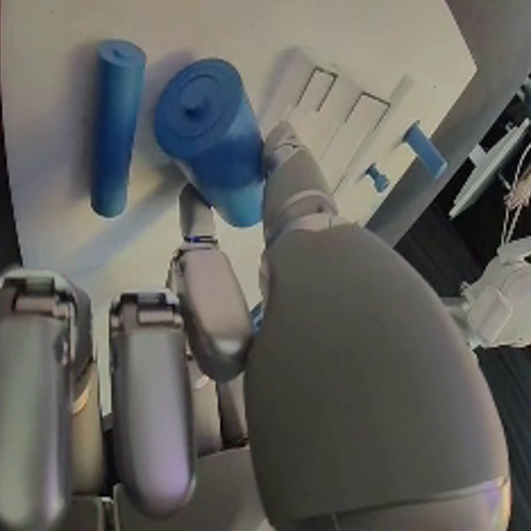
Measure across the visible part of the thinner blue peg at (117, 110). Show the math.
Real span ≈ 5.4 cm
Edges: (113, 217), (121, 42)
Span in pixels = √((121 - 113)² + (217 - 42)²) = 175 px
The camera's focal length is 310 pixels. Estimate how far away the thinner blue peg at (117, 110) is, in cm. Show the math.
Distance from the camera = focal length × real span / span in pixels = 310 × 5.4 / 175 = 9.6 cm
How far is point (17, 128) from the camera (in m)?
0.076
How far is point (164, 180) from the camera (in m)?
0.135
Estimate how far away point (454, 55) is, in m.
0.216
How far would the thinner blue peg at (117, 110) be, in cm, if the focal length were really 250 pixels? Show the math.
Distance from the camera = focal length × real span / span in pixels = 250 × 5.4 / 175 = 7.7 cm
